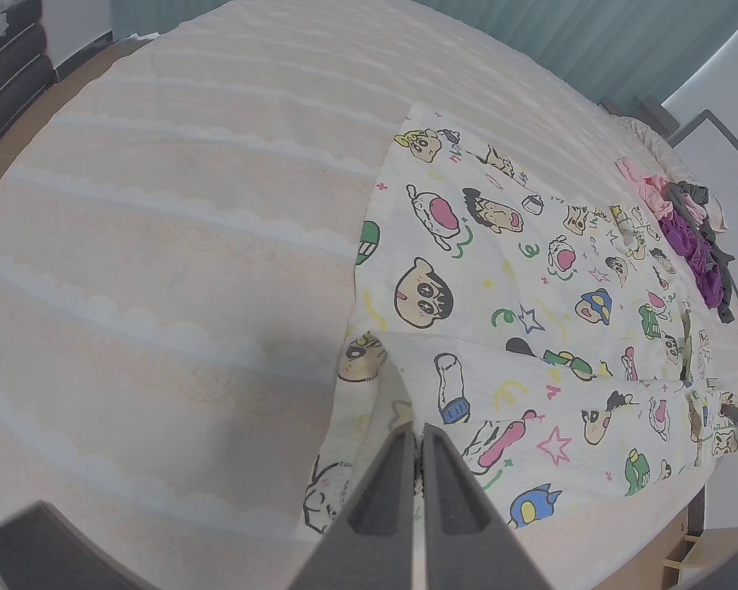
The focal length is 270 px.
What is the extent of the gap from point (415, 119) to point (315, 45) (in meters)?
0.215

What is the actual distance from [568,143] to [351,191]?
47.4 centimetres

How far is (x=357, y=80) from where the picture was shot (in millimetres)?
271

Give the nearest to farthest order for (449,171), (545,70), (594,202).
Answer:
(449,171) → (594,202) → (545,70)

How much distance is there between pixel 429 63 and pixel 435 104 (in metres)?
0.159

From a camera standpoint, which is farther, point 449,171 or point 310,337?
point 449,171

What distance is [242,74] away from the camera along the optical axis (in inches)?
9.21

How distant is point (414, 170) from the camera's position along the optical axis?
0.216m

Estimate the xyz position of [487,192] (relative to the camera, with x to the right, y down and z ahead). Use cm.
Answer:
(10.9, -9.7, 22.9)

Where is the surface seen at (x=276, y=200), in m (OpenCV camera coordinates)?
(-0.063, -0.062, 0.176)

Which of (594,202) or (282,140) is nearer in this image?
(282,140)

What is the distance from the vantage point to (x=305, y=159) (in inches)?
7.77

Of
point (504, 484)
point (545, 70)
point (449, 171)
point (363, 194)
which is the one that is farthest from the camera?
point (545, 70)

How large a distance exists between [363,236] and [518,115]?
0.408 meters

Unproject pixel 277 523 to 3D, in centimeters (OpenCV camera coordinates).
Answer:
(-4.6, 10.4, 10.3)

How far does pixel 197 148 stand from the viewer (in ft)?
0.593

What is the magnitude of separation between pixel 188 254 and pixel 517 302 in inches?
8.64

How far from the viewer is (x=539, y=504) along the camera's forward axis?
114 mm

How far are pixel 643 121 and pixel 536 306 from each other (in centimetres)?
198.5

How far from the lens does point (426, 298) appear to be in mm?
165

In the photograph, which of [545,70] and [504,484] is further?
[545,70]

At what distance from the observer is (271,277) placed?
0.154m

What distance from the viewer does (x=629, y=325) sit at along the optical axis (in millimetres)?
207
